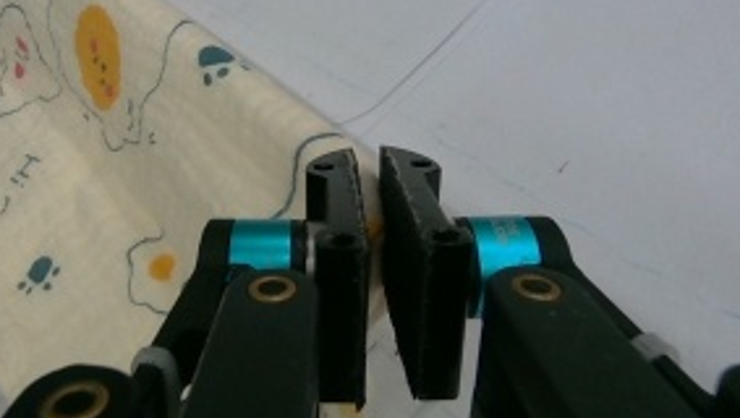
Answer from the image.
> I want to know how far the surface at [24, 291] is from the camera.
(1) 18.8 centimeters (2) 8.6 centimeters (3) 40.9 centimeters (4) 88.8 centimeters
(1)
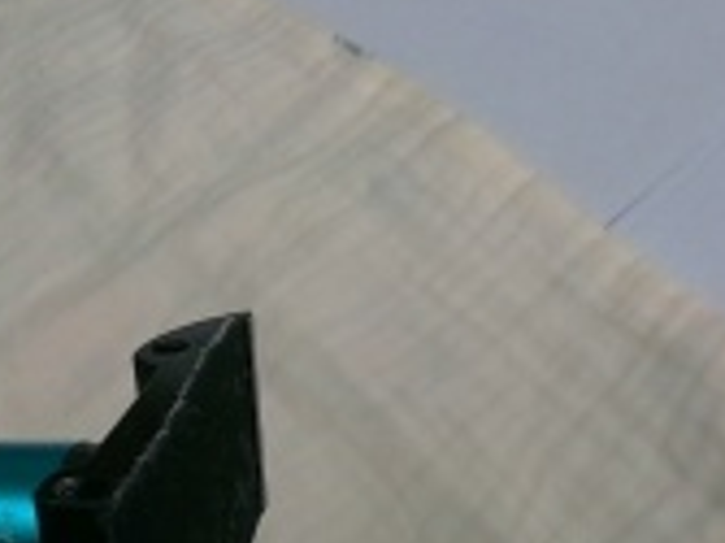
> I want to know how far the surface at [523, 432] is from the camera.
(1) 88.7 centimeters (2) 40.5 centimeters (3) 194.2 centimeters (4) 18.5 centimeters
(4)
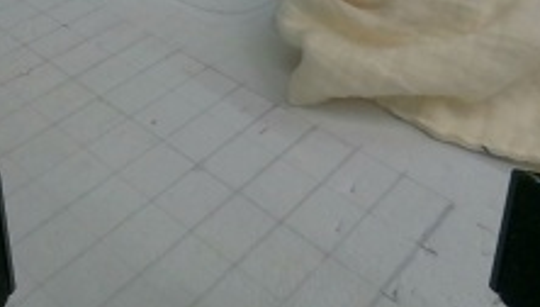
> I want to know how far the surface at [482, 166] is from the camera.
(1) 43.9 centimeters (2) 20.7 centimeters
(2)
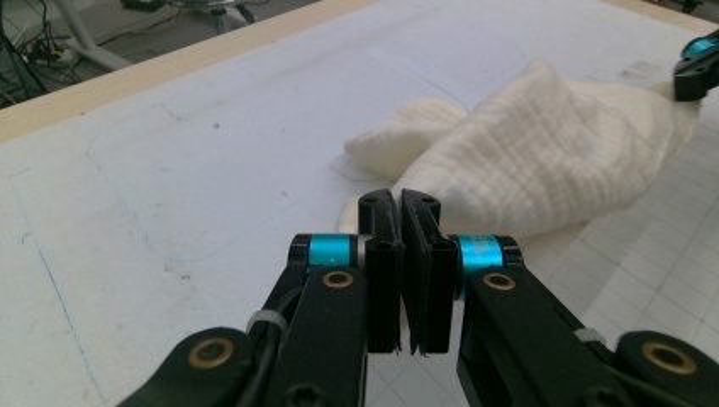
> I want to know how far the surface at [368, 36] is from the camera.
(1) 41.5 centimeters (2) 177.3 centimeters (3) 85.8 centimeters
(1)
